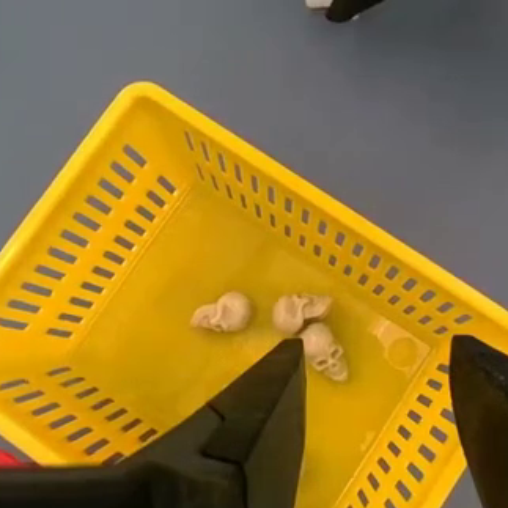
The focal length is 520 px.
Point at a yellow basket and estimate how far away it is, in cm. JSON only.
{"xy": [46, 282], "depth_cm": 17.3}
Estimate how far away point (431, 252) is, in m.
0.217
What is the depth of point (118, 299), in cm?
20.9
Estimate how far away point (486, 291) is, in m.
0.214
